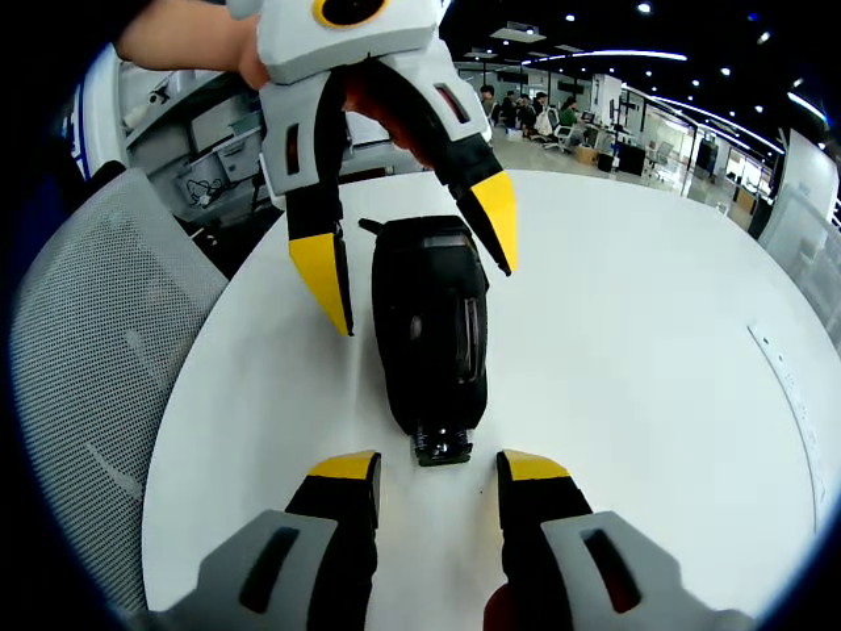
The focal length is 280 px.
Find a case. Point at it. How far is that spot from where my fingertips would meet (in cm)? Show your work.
Where the fingertips would meet: pixel (439, 450), depth ≈ 12.5 cm
Case: pixel (429, 316), depth ≈ 10.1 cm
Forward = object depth − fingertip depth = 10.1 − 12.5 = -2.4 cm
Right of the fingertips ≈ -0.5 cm
Down from the fingertips ≈ -6.4 cm
Distance = √(forward² + right² + down²) = √((-2.4)² + (-0.5)² + (-6.4)²) = 6.9 cm
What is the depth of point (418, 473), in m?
0.121
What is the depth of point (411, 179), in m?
0.434
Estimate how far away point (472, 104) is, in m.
0.093
